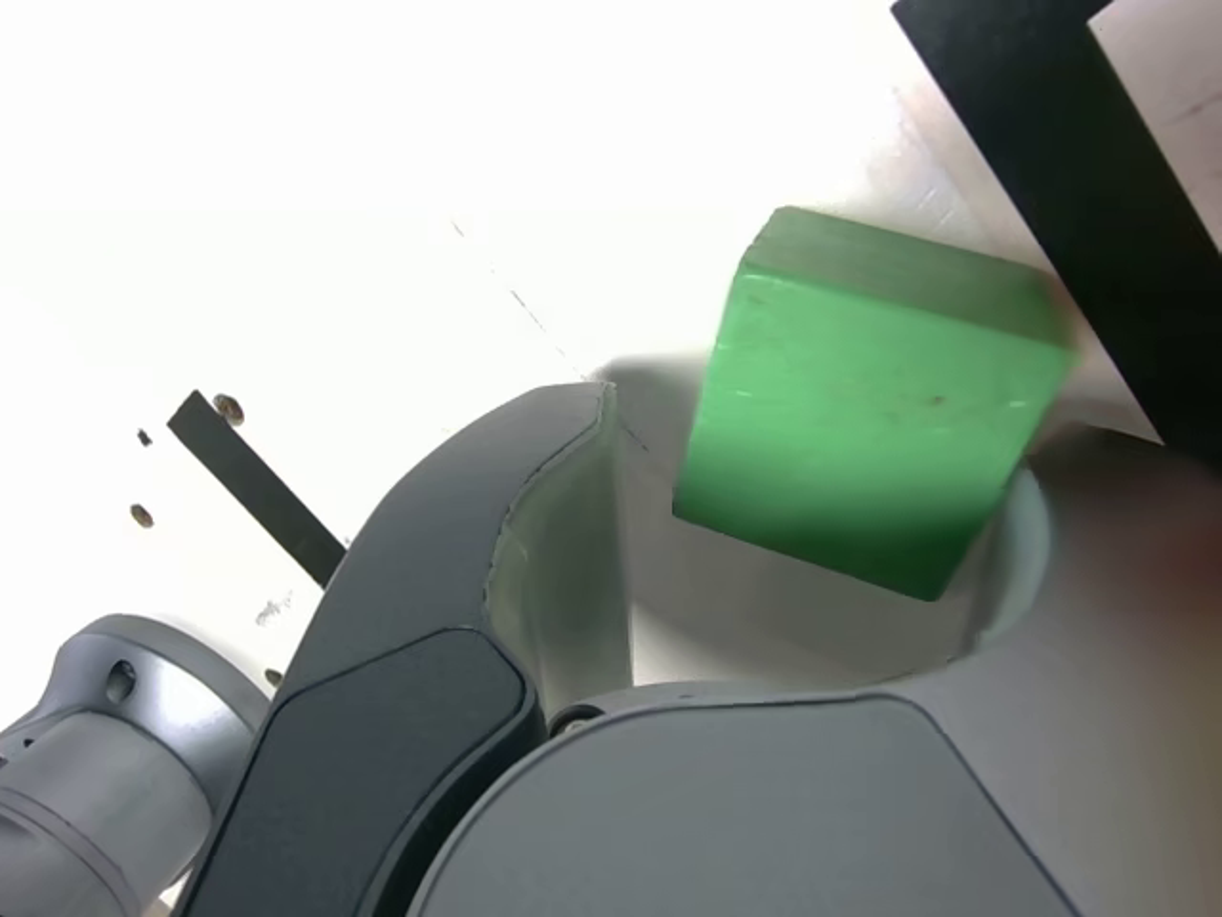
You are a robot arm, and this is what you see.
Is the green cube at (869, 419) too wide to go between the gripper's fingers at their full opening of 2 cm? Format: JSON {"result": true}
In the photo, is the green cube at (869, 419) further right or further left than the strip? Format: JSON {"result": "right"}
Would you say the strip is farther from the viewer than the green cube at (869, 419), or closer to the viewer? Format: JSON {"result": "farther"}
